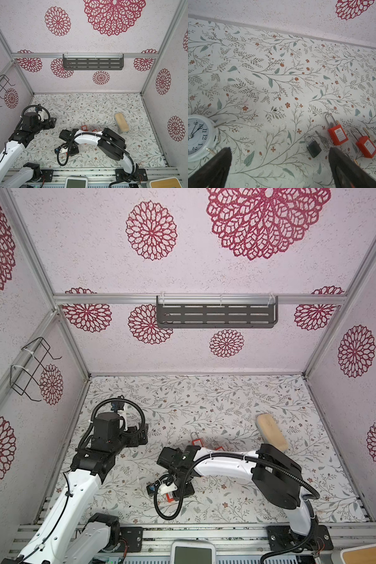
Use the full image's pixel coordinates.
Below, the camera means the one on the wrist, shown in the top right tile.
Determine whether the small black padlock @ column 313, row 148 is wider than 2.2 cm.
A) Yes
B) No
A)
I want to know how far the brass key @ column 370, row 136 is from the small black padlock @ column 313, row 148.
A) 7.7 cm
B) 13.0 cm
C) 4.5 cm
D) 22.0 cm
D)
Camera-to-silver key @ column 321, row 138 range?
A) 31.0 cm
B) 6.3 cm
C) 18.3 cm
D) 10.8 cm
A)
